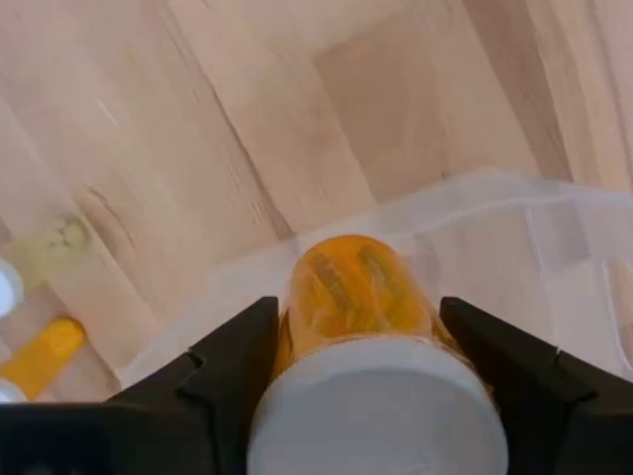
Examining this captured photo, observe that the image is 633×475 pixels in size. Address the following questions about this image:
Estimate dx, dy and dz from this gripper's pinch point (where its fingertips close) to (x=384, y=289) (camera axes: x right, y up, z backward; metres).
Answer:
(0.002, 0.008, 0.019)

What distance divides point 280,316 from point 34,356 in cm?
17.8

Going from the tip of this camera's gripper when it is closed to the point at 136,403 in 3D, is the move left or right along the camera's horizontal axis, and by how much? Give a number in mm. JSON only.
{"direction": "left", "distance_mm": 36}

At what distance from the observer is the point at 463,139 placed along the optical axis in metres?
0.20

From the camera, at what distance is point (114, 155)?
210 millimetres

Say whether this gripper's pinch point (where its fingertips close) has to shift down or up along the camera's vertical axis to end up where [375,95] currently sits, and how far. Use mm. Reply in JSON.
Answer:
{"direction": "up", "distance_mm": 85}

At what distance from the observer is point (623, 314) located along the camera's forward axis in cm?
23.4

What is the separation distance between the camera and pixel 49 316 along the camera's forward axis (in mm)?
244

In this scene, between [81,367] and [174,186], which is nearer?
[174,186]

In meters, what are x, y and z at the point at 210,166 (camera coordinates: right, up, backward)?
(-0.052, 0.035, -0.211)

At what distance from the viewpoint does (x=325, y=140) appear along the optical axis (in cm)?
20.5

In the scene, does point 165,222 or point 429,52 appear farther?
point 165,222

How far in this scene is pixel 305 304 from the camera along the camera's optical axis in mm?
93

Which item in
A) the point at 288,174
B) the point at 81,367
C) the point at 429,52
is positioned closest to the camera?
the point at 429,52

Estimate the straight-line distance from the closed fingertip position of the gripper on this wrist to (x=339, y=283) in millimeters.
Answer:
19

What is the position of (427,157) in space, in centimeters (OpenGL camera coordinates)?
(5.4, 3.9, -20.7)

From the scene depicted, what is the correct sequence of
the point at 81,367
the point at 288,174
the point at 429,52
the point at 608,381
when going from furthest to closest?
the point at 81,367, the point at 288,174, the point at 429,52, the point at 608,381

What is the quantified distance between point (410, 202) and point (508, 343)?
142 millimetres

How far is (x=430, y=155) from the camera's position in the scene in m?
0.21

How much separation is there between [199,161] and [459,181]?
0.13 metres

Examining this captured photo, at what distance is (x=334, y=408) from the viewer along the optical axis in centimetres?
6.8

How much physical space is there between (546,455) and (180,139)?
0.19 m

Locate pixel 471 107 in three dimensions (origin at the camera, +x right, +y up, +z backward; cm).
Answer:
(7.2, 6.1, -19.8)

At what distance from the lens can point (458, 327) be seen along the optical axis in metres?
0.09

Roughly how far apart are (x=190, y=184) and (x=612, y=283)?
0.754ft

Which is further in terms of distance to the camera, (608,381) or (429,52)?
(429,52)

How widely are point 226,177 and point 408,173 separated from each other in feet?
0.29
